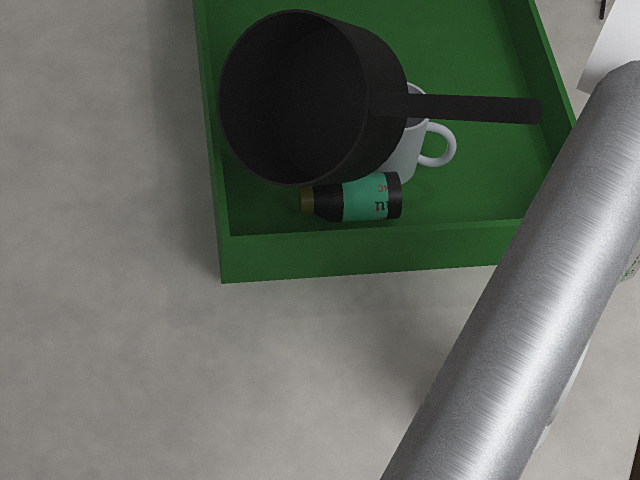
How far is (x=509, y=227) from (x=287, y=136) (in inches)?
9.93

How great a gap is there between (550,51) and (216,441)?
23.17 inches

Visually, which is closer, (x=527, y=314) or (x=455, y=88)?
(x=527, y=314)

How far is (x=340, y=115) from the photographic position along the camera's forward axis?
1.10m

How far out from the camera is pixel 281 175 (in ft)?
3.52

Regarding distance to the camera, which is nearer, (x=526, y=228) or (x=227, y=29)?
(x=526, y=228)

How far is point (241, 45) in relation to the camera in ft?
3.45

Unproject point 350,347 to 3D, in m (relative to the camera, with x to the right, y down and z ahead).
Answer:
(0.031, 0.108, 1.066)

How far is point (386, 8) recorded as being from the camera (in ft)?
4.39

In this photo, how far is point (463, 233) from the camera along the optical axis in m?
1.08

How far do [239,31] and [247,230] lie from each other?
0.960 feet

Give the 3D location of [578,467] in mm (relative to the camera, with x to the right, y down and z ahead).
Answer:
(248, 218, 1017)

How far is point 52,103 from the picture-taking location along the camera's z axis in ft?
3.95

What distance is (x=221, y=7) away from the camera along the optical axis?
131.0 centimetres

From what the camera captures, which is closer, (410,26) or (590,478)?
(590,478)

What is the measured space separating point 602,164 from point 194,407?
0.52 meters

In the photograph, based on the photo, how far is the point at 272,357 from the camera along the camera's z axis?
105.1 centimetres
